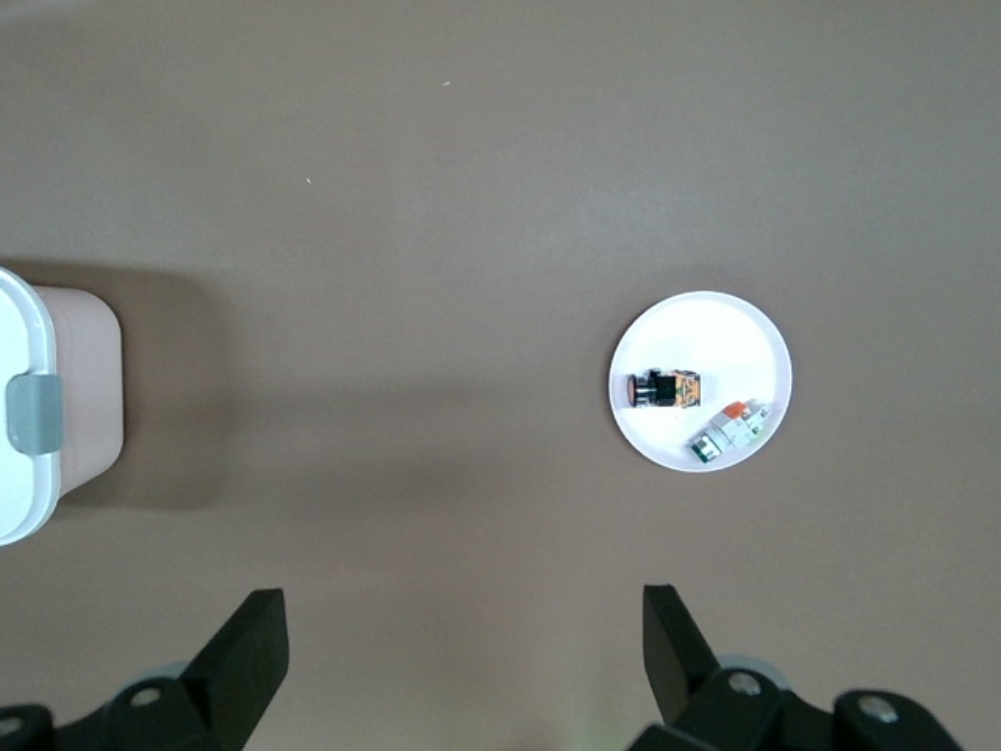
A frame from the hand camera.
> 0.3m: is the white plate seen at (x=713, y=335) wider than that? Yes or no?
No
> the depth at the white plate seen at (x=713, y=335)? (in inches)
24.4
